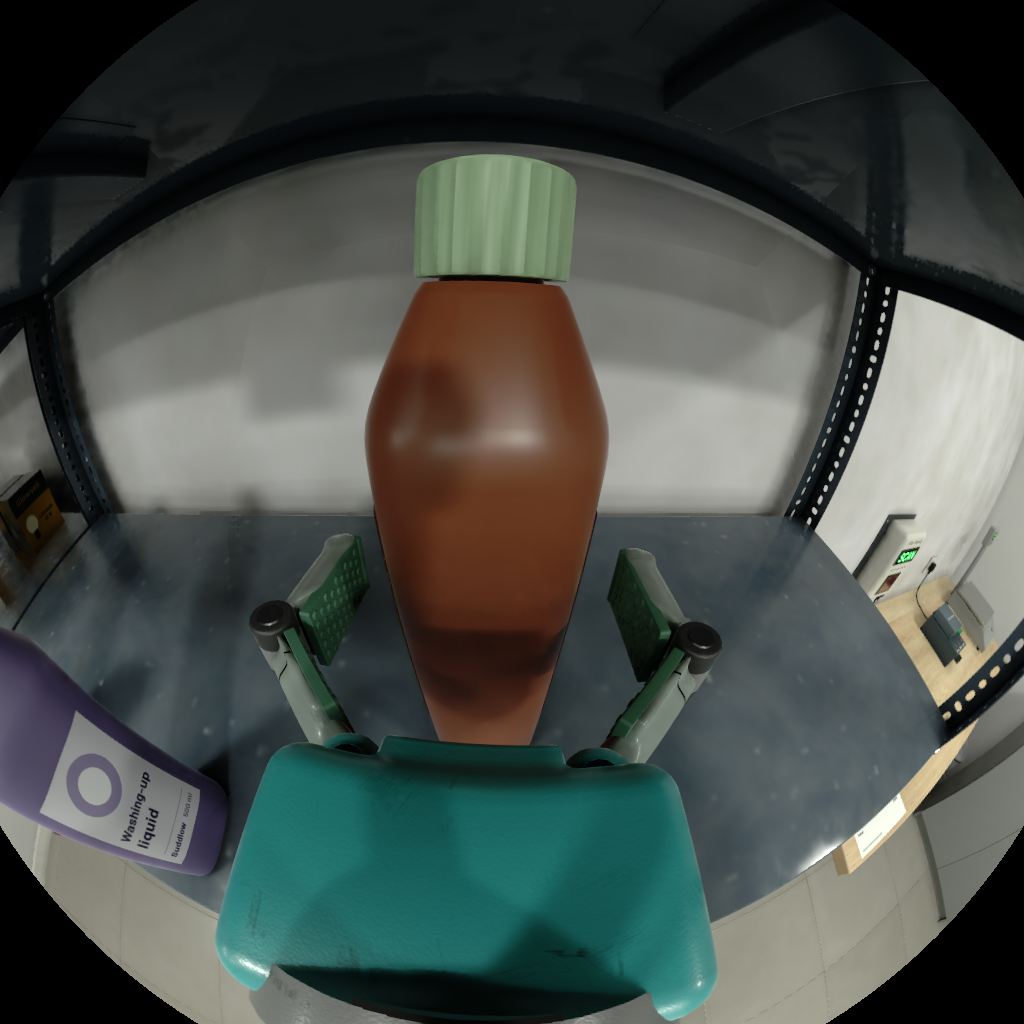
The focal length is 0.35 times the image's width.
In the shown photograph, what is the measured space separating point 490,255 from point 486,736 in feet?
0.622

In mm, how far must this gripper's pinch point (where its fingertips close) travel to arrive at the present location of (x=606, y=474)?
315

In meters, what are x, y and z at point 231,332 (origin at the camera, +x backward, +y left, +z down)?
(-0.273, 0.302, -0.193)

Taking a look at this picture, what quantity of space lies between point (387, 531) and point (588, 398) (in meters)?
0.056

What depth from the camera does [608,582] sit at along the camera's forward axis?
32.5cm

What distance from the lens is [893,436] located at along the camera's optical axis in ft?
1.311

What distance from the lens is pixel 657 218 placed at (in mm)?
247

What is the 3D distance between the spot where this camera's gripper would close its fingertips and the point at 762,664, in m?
0.276

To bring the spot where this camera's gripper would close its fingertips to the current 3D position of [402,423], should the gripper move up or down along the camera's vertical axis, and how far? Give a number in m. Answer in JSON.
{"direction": "up", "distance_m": 0.039}

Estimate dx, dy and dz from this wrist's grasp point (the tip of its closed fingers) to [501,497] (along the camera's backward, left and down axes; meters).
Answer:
(0.061, -0.007, -0.024)

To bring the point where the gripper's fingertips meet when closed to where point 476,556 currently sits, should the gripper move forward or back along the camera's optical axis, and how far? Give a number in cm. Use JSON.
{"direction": "back", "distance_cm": 5.2}

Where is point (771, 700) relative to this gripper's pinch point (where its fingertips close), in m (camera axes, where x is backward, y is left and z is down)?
(-0.079, -0.221, 0.132)

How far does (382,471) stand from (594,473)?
0.046 metres

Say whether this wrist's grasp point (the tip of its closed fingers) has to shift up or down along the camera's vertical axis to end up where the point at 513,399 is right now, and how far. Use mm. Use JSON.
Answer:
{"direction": "up", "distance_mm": 43}

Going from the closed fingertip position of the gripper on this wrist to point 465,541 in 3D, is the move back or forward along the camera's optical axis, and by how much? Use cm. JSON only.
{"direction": "back", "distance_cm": 5.5}

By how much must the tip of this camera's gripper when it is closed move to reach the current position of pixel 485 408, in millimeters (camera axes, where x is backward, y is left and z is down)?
(67, -4, -41)

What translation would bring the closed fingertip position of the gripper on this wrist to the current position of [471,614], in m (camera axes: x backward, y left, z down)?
(0.040, 0.002, 0.006)

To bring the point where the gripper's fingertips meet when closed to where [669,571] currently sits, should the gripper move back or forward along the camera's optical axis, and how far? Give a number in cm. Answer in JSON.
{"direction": "forward", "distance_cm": 20.5}

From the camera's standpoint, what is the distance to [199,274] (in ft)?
0.736

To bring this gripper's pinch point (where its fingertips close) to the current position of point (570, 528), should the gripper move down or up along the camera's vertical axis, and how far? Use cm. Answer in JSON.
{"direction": "up", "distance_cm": 1.8}
